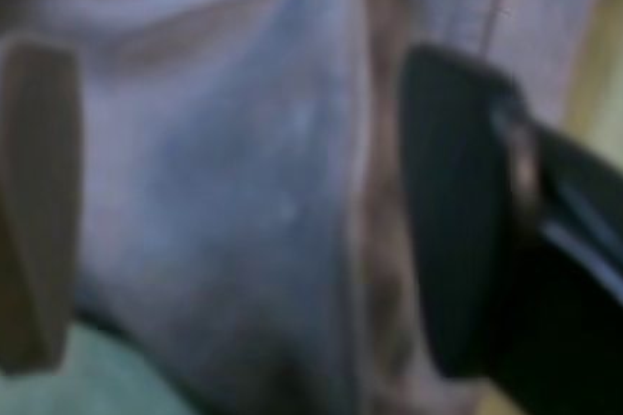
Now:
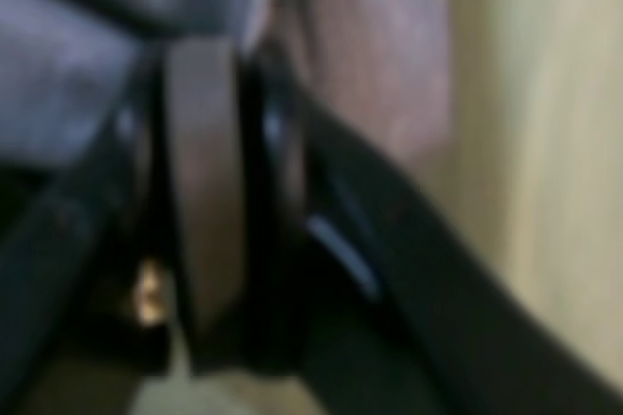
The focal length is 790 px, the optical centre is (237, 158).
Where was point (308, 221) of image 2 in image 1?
on the gripper
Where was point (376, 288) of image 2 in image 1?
on the gripper
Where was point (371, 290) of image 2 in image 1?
on the gripper
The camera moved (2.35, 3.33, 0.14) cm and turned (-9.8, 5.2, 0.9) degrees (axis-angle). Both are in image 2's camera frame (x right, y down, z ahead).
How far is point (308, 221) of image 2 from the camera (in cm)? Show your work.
Match in image 1: it moves with the camera, so can't triangulate
Estimated depth ~ 9.2 cm
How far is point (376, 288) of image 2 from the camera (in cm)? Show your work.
Match in image 1: it moves with the camera, so can't triangulate
Estimated depth ~ 7.6 cm
